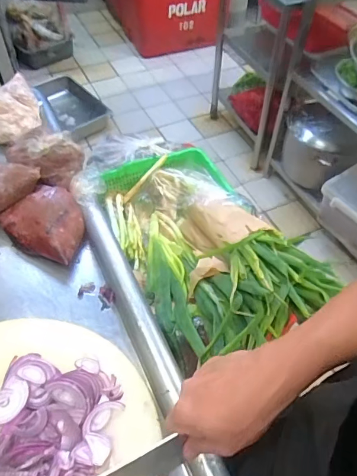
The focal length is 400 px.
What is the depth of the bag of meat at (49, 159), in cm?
79.4
